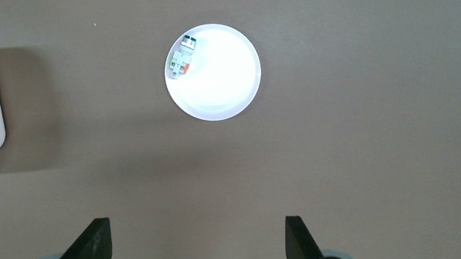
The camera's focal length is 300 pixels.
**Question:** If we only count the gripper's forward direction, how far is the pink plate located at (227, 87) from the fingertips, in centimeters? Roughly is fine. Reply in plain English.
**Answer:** Counting only the direction the gripper points, the pink plate located at (227, 87) is ahead of the jaw tips by 43 centimeters.

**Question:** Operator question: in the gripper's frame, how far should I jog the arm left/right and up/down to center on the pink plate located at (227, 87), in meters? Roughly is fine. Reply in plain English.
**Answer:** In the end effector's frame, pointing the fingers straight at the pink plate located at (227, 87) calls for a shift of 0.03 meters right and 0.06 meters up.

